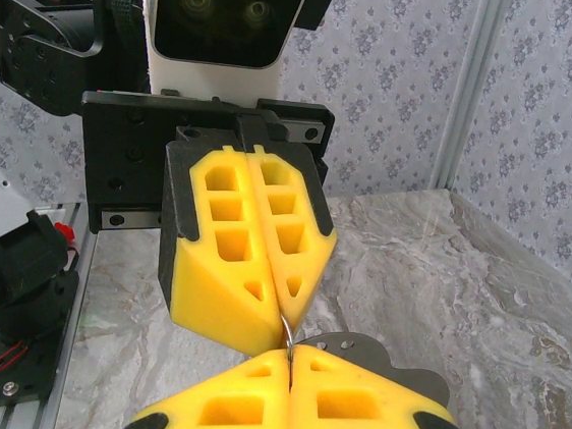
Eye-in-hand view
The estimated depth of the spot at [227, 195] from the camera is one hundred twenty-three millimetres.
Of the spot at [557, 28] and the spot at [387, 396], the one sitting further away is the spot at [557, 28].
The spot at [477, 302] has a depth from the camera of five hundred sixty-five millimetres.
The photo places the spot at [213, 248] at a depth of one hundred eleven millimetres.
